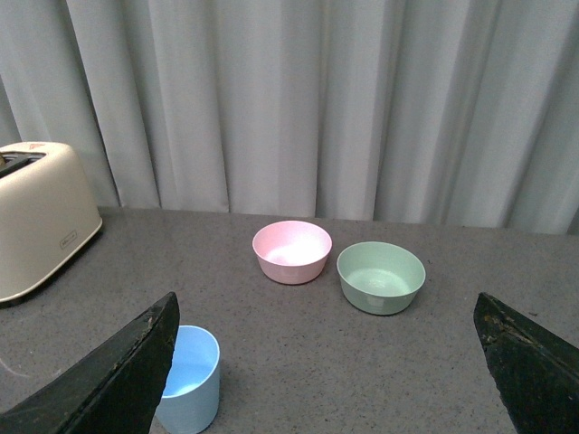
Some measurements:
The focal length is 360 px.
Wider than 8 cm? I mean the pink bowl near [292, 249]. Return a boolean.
true
